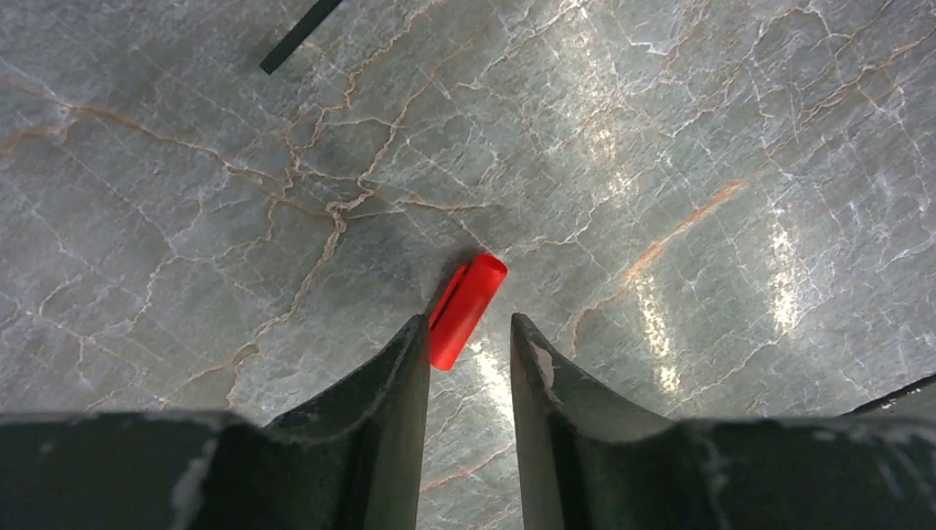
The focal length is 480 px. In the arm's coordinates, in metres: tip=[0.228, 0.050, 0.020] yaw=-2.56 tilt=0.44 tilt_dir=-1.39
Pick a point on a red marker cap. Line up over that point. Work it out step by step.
Red marker cap: at (476, 282)
Where the gripper would land: (465, 314)
Offset right in the picture ~ 0.004 m
Offset up in the picture ~ 0.011 m
Picture right, in the arm's axes = (cos(yaw), sin(yaw)) = (cos(-2.56), sin(-2.56)) = (-0.836, -0.549)
Picture up, in the arm's axes = (-sin(yaw), cos(yaw)) = (0.549, -0.836)
Move = offset right * picture right + offset up * picture up = 0.004 * (-0.836, -0.549) + 0.011 * (0.549, -0.836) = (0.003, -0.011) m
New position = tip + move = (0.228, 0.050) + (0.003, -0.011) = (0.231, 0.039) m
Length of the move = sqrt(0.003**2 + (-0.011)**2) = 0.011 m
Lined up to begin with (within 0.02 m)? 0.011 < 0.02, so yes
